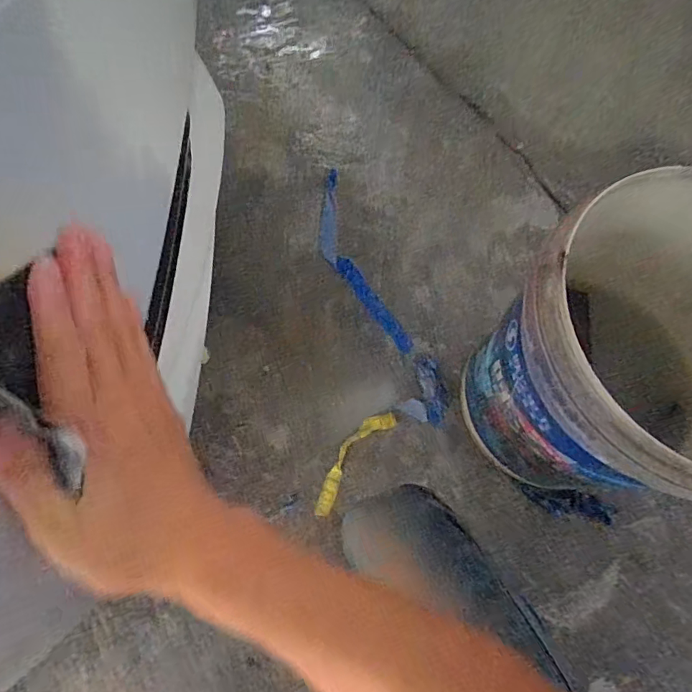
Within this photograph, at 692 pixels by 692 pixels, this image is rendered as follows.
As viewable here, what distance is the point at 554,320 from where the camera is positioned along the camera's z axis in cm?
43.1

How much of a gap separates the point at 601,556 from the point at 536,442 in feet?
0.91

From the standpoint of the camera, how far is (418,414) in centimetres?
73.5

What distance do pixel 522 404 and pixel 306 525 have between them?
35.0 centimetres

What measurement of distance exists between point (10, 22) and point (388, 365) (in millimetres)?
620

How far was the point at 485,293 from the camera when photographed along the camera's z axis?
0.80 meters

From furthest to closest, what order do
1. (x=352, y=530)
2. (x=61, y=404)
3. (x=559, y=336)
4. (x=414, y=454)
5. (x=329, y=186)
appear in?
(x=329, y=186)
(x=414, y=454)
(x=352, y=530)
(x=559, y=336)
(x=61, y=404)

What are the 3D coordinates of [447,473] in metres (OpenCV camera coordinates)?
(0.150, 0.189, 0.712)

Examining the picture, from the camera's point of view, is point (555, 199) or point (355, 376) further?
point (555, 199)

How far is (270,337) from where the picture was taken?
2.523 feet

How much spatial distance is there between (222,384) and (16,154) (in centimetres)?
54.8

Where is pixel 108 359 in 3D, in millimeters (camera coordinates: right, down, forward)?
(-117, 7, 237)

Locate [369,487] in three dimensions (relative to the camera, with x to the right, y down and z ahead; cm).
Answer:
(3.4, 20.3, 69.4)

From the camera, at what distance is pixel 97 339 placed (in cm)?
23.6

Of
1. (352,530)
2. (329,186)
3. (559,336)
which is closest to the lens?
(559,336)

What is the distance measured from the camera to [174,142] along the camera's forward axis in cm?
35.7

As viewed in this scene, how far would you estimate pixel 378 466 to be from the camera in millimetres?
703

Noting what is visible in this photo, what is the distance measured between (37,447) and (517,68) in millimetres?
1029

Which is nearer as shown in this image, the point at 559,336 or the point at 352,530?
the point at 559,336

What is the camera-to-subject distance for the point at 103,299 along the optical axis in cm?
24.7

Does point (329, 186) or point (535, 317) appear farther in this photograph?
point (329, 186)

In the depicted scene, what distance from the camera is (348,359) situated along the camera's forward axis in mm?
761

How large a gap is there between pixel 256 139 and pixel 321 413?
1.780ft
